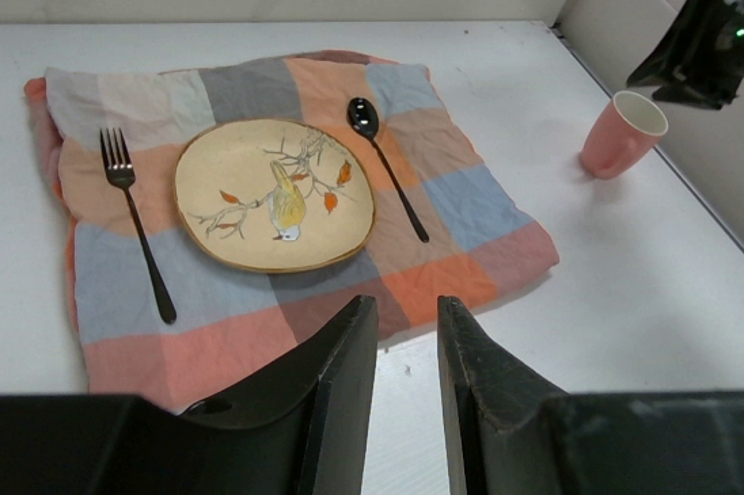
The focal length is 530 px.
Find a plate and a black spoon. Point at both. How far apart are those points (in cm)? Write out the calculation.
Plate: pixel (274, 198), depth ≈ 53.6 cm
Black spoon: pixel (361, 111), depth ≈ 63.4 cm
Offset in the image plane ≈ 13.6 cm
Depth offset = 63.4 - 53.6 = 9.8 cm
Total distance = √(offset in the image plane² + depth offset²) = √(13.6² + 9.8²) = 16.8 cm
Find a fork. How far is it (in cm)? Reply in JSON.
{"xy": [114, 151], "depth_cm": 49.8}
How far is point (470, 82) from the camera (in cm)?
78.5
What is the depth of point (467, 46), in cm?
83.9
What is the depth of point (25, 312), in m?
0.410
